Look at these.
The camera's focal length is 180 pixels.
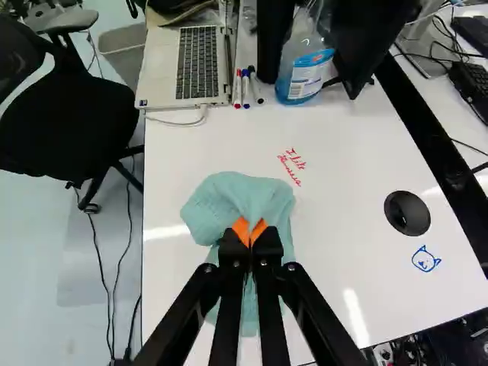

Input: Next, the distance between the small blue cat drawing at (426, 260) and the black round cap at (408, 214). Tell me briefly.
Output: 3.3 inches or so.
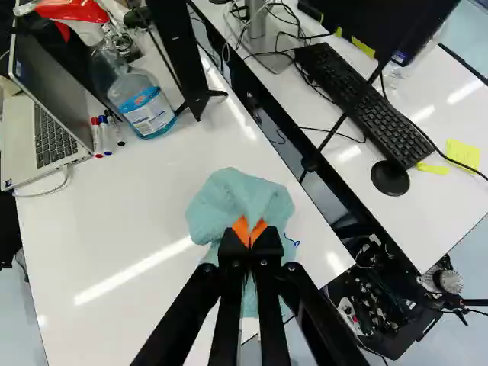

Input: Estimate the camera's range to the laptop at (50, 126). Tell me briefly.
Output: About 18.3 inches from the camera.
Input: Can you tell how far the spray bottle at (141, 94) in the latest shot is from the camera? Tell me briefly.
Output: Roughly 14.3 inches from the viewpoint.
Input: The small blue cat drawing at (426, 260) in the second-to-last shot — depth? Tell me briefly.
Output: 12.6 inches.
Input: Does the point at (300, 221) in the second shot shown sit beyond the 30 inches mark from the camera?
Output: no
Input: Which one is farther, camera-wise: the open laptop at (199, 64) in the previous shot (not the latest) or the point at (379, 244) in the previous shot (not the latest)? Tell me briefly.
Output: The farther one is the open laptop at (199, 64) in the previous shot (not the latest).
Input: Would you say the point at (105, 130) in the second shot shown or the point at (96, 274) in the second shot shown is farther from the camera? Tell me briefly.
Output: The point at (105, 130) in the second shot shown, by depth.
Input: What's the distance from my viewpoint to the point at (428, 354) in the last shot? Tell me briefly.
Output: It's about 36.9 inches away.
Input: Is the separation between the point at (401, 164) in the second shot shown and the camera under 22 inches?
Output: yes
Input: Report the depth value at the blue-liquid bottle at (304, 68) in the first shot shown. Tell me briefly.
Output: About 14.2 inches from the camera.
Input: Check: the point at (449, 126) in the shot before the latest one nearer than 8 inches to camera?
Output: no
